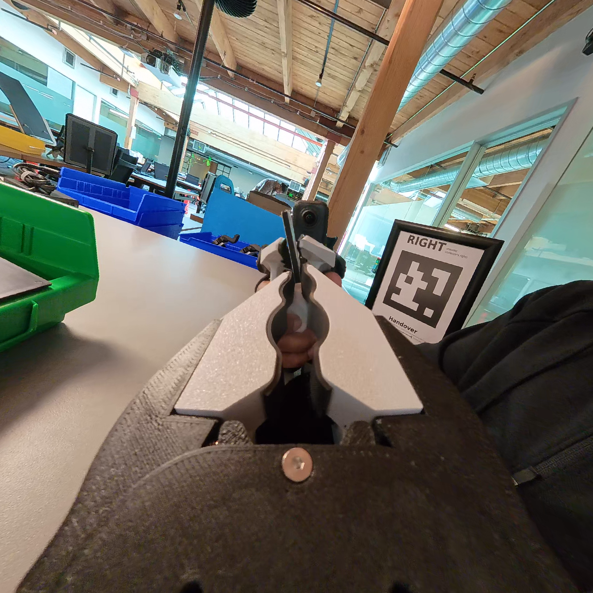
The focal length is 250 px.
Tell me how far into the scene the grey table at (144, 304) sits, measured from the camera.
The depth is 0.30 m.

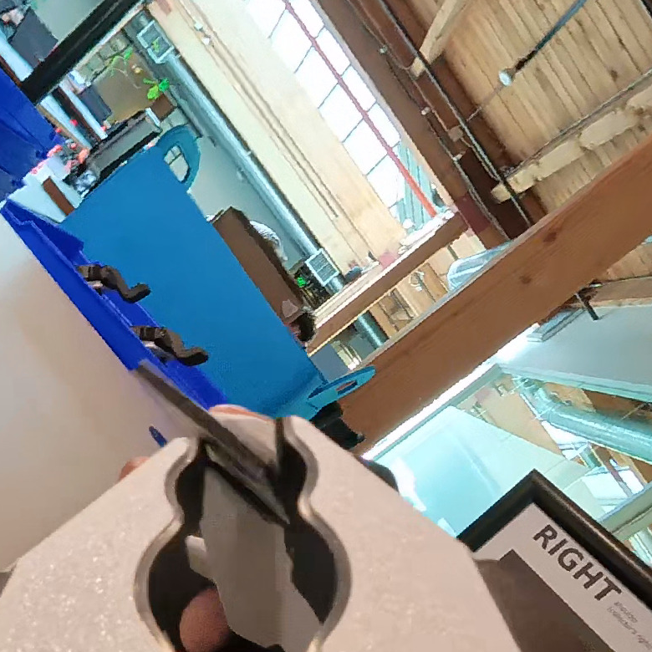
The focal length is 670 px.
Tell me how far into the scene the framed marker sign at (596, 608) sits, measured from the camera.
The depth is 0.58 m.

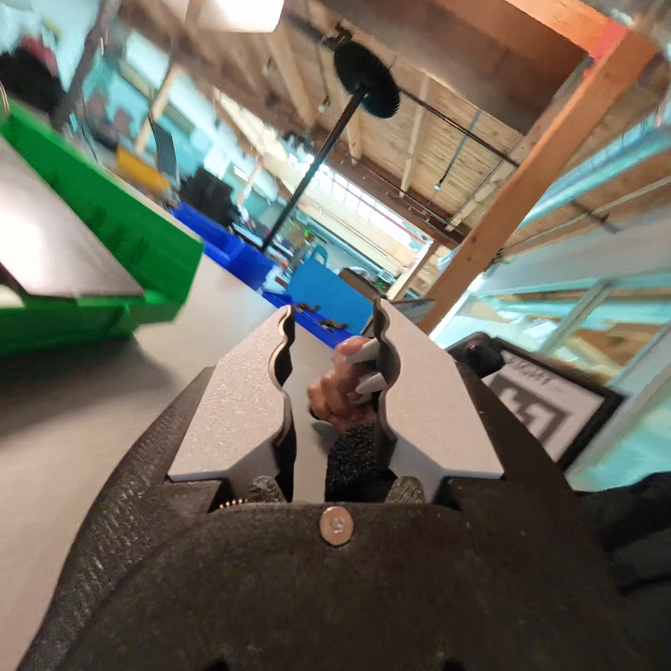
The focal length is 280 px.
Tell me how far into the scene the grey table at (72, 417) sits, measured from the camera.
The depth is 0.15 m.

